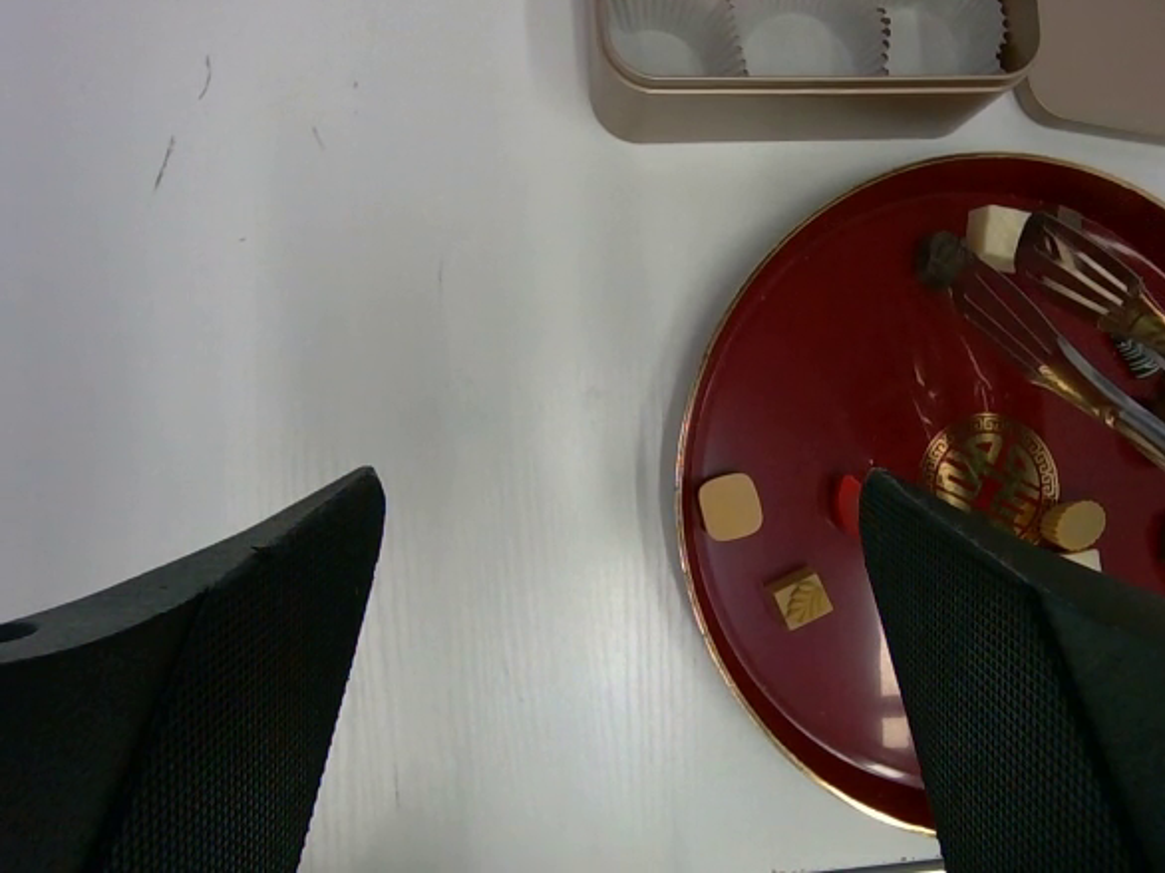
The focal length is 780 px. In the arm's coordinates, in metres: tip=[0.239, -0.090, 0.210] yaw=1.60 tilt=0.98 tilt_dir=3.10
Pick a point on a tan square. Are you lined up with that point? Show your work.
Tan square: at (726, 500)
Going straight down, the gripper lands at: (579, 485)
Gap right in the image: about 0.063 m
Gap up in the image: about -0.006 m
Image right, in the arm's axes = (cos(yaw), sin(yaw)) = (cos(1.60), sin(1.60)) = (-0.029, 1.000)
Image up, in the arm's axes = (-sin(yaw), cos(yaw)) = (-1.000, -0.029)
Move = gap right * image right + gap up * image up = 0.063 * (-0.029, 1.000) + (-0.006) * (-1.000, -0.029) = (0.004, 0.063) m
New position = tip + move = (0.239, -0.090) + (0.004, 0.063) = (0.243, -0.027) m
Distance to move = sqrt(0.004^2 + 0.063^2) = 0.063 m
Lined up (within 0.02 m)? 0.063 >= 0.02, so no
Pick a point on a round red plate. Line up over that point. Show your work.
Round red plate: at (841, 364)
Going straight down, the gripper lands at: (579, 485)
Gap right in the image: about 0.119 m
Gap up in the image: about 0.055 m
Image right, in the arm's axes = (cos(yaw), sin(yaw)) = (cos(1.60), sin(1.60)) = (-0.029, 1.000)
Image up, in the arm's axes = (-sin(yaw), cos(yaw)) = (-1.000, -0.029)
Move = gap right * image right + gap up * image up = 0.119 * (-0.029, 1.000) + 0.055 * (-1.000, -0.029) = (-0.058, 0.117) m
New position = tip + move = (0.239, -0.090) + (-0.058, 0.117) = (0.181, 0.027) m
Distance to move = sqrt((-0.058)^2 + 0.117^2) = 0.131 m
Already lined up (within 0.02 m)? 0.131 >= 0.02, so no
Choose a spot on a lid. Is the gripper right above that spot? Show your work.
Lid: at (1156, 48)
Going straight down, the gripper lands at: (579, 485)
Gap right in the image: about 0.283 m
Gap up in the image: about 0.214 m
Image right, in the arm's axes = (cos(yaw), sin(yaw)) = (cos(1.60), sin(1.60)) = (-0.029, 1.000)
Image up, in the arm's axes = (-sin(yaw), cos(yaw)) = (-1.000, -0.029)
Move = gap right * image right + gap up * image up = 0.283 * (-0.029, 1.000) + 0.214 * (-1.000, -0.029) = (-0.222, 0.277) m
New position = tip + move = (0.239, -0.090) + (-0.222, 0.277) = (0.017, 0.187) m
Distance to move = sqrt((-0.222)^2 + 0.277^2) = 0.355 m
Lined up (within 0.02 m)? 0.355 >= 0.02, so no
